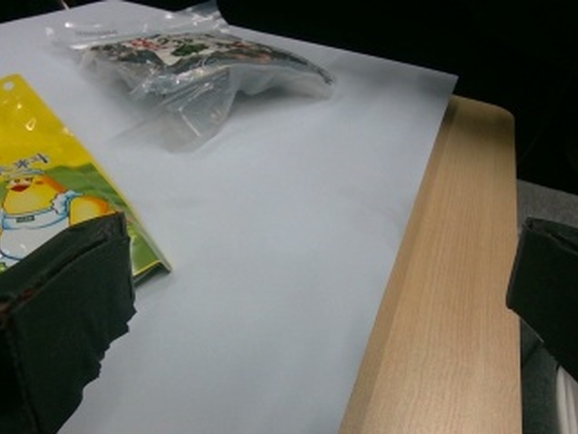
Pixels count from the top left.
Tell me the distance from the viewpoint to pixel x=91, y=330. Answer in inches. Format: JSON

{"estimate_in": 2.8}

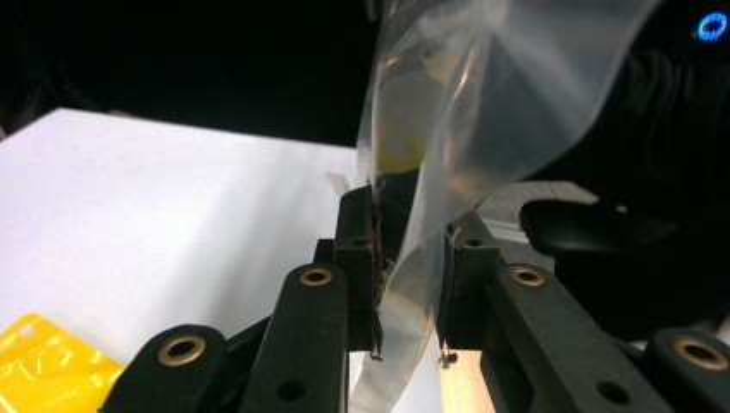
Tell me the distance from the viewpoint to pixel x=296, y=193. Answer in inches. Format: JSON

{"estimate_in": 16.9}

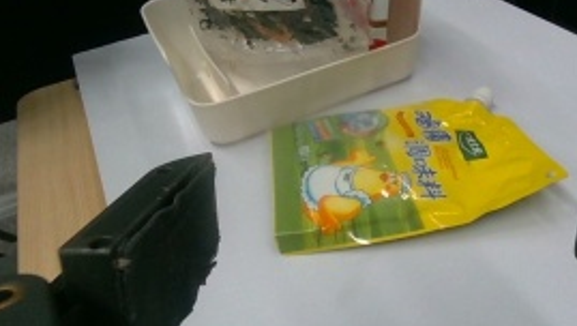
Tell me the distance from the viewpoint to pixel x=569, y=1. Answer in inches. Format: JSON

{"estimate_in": 54.3}

